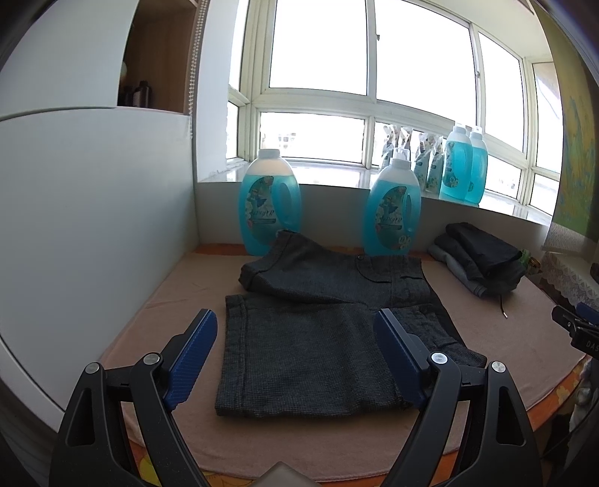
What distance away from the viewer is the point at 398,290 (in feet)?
1.388

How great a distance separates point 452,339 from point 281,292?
0.322m

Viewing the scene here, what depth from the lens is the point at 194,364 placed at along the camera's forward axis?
0.268ft

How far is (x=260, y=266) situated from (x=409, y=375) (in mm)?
419

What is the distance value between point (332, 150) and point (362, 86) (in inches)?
18.51

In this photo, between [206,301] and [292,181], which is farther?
[292,181]

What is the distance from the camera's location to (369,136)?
1216mm

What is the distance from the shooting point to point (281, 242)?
0.557 meters

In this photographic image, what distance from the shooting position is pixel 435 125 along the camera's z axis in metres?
1.135

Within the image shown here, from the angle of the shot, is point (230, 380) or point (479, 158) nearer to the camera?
point (230, 380)

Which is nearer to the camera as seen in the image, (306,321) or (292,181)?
(306,321)

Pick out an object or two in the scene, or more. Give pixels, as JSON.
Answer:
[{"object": "white panel", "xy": [94, 225]}, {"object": "beige mat", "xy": [505, 348]}]

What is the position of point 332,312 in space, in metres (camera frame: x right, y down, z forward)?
(0.064, 0.105, 0.377)

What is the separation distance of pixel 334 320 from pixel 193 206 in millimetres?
519

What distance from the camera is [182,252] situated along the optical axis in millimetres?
583

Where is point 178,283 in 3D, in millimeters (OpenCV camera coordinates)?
(-266, 76, 474)

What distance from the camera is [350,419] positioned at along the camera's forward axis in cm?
22.0

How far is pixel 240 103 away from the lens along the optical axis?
1044mm
